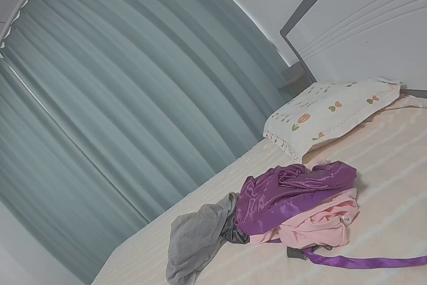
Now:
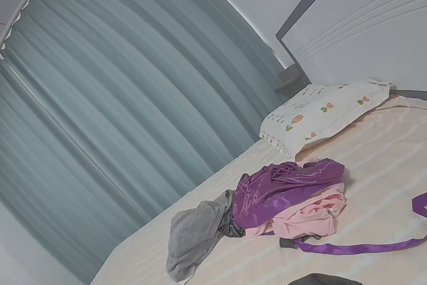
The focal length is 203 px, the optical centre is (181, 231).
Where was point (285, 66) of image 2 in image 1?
[289, 63]
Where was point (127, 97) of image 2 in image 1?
[127, 96]
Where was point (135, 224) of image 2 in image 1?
[135, 226]
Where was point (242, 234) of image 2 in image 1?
[246, 241]
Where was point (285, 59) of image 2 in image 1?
[289, 57]
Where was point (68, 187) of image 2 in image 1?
[68, 187]
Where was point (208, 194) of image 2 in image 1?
[210, 196]
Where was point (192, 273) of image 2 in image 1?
[193, 281]
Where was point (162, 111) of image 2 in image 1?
[163, 110]
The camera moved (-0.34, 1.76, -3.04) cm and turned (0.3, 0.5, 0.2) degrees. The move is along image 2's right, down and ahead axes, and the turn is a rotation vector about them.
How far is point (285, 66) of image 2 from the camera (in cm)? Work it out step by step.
Same point in image 1: (289, 63)
Lens distortion: too large to triangulate
Depth by eye ≈ 105.1 cm
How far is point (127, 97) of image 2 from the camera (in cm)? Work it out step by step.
Same point in image 1: (127, 96)
Lens distortion: too large to triangulate
Depth by eye ≈ 140.0 cm
